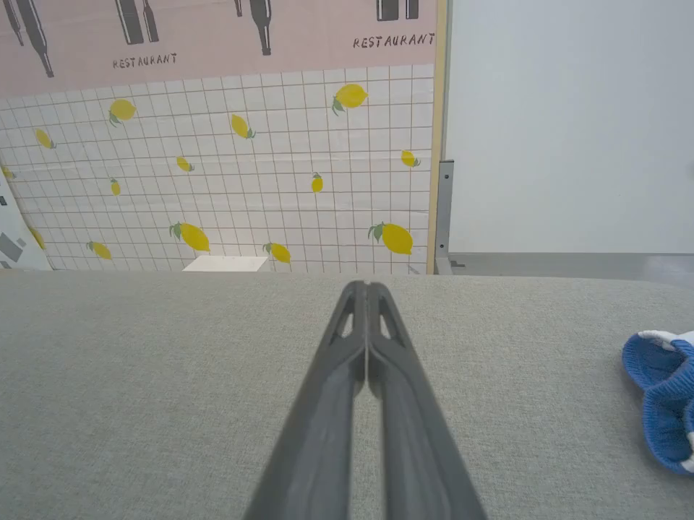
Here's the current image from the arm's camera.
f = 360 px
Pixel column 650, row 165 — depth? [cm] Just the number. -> 87.5
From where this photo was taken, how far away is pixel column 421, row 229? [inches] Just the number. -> 35.4
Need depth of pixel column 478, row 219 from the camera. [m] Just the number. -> 1.014
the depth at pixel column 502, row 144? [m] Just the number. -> 0.912
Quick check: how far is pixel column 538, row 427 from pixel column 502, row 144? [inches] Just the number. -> 33.1
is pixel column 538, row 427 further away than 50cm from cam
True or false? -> false
